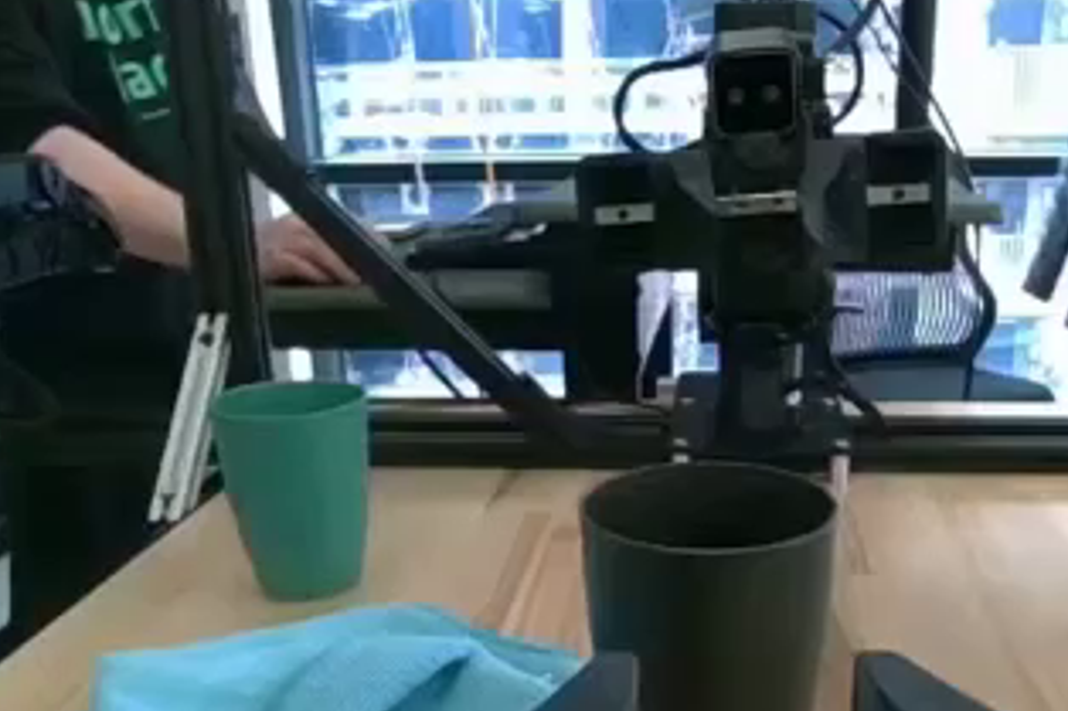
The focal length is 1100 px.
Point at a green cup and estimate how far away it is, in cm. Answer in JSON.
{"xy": [287, 426], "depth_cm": 54.2}
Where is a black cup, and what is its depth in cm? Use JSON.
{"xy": [695, 637], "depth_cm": 30.8}
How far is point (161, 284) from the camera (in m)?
0.86
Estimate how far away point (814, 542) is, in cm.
30.8
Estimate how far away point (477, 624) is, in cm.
55.7
